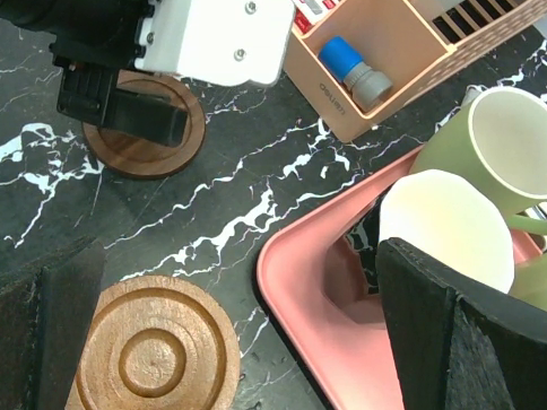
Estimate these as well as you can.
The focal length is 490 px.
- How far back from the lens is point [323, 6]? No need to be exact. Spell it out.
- Forty centimetres
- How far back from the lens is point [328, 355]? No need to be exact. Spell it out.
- Thirty-four centimetres
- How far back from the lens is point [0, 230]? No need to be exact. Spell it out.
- Thirty-one centimetres
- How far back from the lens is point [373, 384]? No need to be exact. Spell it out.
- Thirty-four centimetres
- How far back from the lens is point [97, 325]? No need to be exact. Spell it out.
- Thirty centimetres
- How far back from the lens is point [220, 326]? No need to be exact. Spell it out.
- Thirty-two centimetres
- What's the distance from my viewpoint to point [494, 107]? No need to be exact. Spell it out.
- Thirty-three centimetres
